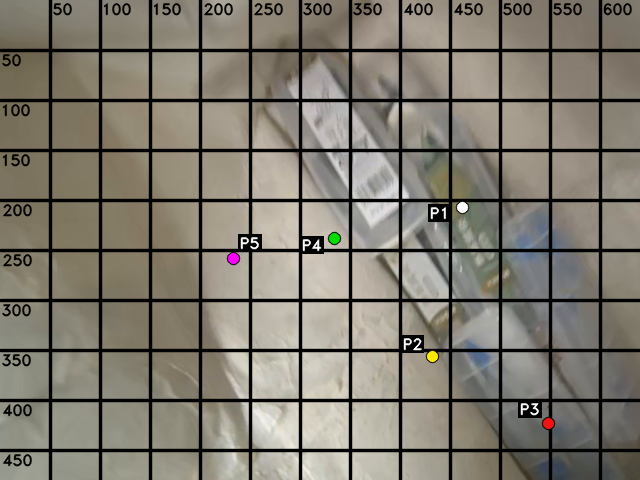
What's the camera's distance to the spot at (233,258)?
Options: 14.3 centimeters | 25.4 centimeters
25.4 centimeters
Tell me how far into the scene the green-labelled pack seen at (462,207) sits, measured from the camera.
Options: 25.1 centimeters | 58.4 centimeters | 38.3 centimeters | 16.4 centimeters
25.1 centimeters
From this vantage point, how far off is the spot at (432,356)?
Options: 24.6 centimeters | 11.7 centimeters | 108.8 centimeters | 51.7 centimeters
24.6 centimeters
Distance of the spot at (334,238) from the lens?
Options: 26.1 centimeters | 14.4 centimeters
26.1 centimeters
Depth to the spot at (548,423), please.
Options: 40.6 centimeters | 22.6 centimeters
22.6 centimeters
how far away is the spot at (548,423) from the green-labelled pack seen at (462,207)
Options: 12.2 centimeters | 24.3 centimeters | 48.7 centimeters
12.2 centimeters
